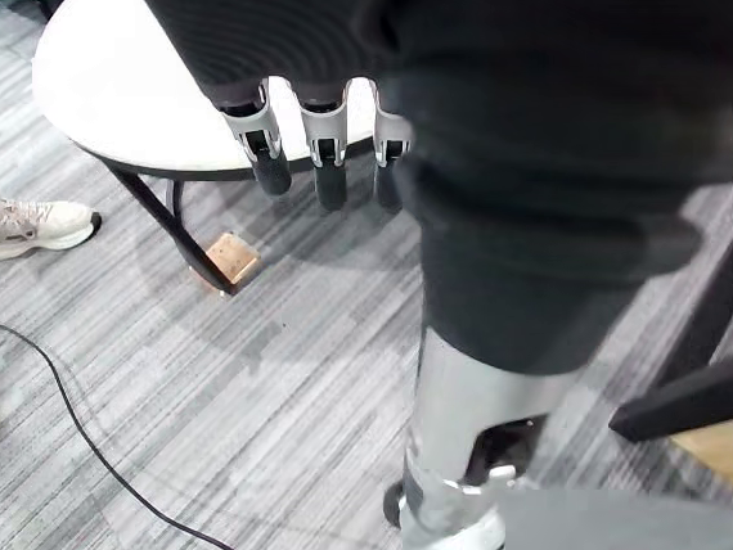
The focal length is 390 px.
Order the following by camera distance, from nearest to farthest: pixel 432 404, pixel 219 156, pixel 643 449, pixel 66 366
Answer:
pixel 432 404, pixel 219 156, pixel 643 449, pixel 66 366

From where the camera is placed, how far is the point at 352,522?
0.56m

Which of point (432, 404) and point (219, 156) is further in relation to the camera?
point (219, 156)

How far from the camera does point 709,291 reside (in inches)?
25.79

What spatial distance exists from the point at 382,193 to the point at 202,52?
90mm

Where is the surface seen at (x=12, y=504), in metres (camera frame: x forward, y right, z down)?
(0.654, -0.606, 0.393)

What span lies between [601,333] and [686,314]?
72.3 cm

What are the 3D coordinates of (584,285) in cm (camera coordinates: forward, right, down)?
(7.5, 4.2, 0.2)

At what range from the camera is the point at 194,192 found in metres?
0.93

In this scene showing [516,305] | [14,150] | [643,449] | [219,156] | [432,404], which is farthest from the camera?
[14,150]

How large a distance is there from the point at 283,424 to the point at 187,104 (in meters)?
0.49

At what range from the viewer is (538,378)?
0.11m

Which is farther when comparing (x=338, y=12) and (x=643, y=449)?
(x=643, y=449)

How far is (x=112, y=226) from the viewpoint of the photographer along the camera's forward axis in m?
0.92

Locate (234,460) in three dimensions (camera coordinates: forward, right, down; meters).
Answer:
(0.633, -0.217, 0.306)

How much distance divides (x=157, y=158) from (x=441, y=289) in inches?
18.14

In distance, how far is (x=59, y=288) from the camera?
2.818ft

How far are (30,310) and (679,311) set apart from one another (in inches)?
49.50

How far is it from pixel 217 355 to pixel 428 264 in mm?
726

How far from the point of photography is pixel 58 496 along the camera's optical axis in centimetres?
65.0

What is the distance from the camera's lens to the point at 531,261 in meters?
0.07

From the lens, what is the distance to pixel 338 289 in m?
0.77

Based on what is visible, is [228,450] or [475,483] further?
[228,450]
